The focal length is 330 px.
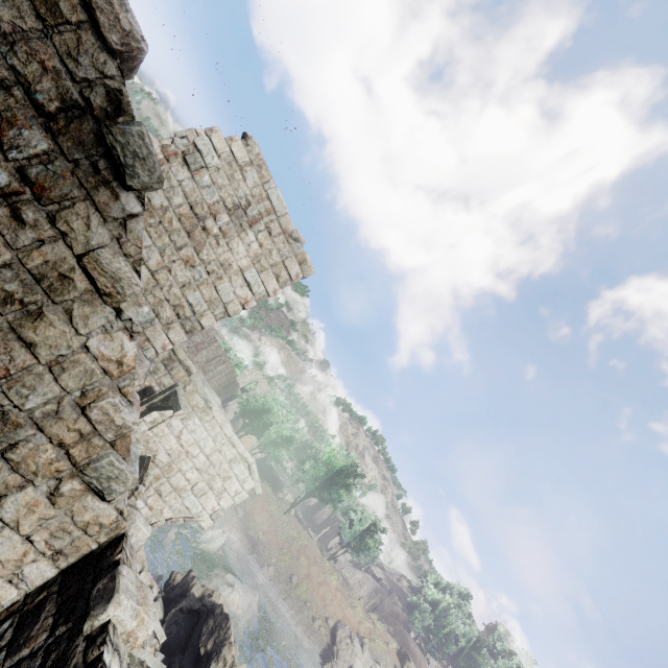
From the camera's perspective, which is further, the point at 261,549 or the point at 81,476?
the point at 261,549

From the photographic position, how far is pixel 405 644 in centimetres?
5519

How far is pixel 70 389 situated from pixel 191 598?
11302 millimetres

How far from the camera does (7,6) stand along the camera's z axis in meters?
3.23

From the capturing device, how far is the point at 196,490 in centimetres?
1070

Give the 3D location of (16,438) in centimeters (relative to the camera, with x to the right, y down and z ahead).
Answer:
(-388, 128, 408)

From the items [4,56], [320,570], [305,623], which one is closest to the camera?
[4,56]

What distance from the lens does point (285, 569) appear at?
38344 millimetres

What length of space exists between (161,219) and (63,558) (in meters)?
7.20

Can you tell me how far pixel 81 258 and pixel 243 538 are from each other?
3903 cm

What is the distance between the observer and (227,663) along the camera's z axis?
9.32m

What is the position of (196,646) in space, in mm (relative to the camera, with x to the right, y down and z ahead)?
(-4199, 9564, 10219)

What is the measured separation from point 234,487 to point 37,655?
25.0 ft

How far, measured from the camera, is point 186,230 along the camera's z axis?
28.8ft

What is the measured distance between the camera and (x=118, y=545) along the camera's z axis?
4816 millimetres

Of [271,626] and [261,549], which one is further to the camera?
[261,549]

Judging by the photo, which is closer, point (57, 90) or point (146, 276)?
point (57, 90)

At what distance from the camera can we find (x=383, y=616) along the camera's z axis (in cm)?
5975

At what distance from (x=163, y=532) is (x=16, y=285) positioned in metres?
23.9

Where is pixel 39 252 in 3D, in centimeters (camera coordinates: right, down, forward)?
(-332, -92, 376)

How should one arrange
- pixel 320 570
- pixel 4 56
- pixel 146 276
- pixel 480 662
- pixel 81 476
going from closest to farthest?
1. pixel 4 56
2. pixel 81 476
3. pixel 146 276
4. pixel 320 570
5. pixel 480 662

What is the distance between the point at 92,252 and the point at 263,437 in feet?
152

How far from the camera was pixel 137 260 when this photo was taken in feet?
14.0
